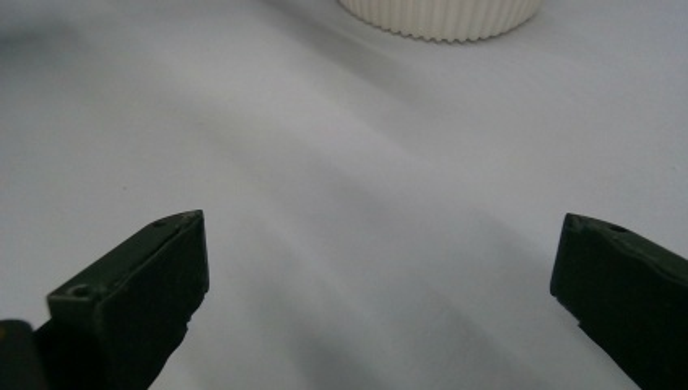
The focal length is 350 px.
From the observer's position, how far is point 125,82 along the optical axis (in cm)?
22.2

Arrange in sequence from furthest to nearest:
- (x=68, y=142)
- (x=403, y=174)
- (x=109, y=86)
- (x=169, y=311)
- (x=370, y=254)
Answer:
1. (x=109, y=86)
2. (x=68, y=142)
3. (x=403, y=174)
4. (x=370, y=254)
5. (x=169, y=311)

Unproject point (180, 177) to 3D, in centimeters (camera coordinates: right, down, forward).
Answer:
(-7.8, -0.8, 17.0)

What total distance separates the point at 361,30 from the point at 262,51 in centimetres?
6.7

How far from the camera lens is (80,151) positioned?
0.187 meters

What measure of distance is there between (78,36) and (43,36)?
29 millimetres

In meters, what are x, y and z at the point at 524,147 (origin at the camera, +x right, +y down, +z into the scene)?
(0.084, -0.022, 0.163)

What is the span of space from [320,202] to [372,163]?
0.103 feet

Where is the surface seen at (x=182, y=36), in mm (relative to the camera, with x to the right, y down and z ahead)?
(-114, -112, 249)

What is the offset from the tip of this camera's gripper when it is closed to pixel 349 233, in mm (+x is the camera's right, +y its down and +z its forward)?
(-6, 9, 31)

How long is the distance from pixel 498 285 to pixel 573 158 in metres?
0.074

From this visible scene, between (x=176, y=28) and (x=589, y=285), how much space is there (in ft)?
0.950

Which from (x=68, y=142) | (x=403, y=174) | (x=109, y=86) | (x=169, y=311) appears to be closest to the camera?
(x=169, y=311)

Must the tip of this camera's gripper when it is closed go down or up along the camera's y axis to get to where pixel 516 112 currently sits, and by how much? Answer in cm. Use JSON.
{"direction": "up", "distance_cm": 4.8}

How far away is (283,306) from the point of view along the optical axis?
12.8 centimetres

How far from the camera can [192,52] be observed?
0.773 ft

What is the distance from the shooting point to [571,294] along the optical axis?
8.3cm

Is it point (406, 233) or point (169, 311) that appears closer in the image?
point (169, 311)

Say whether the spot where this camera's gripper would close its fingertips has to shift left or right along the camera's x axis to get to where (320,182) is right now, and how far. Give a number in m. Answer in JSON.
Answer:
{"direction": "left", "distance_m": 0.019}

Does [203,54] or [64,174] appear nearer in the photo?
[64,174]

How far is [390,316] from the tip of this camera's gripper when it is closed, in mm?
38

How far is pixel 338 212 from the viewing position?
0.151m

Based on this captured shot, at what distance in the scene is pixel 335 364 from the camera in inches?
4.53

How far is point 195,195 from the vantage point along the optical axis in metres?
0.163

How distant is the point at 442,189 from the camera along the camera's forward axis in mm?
153

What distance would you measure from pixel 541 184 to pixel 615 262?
8.5cm

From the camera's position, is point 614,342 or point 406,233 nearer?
point 614,342
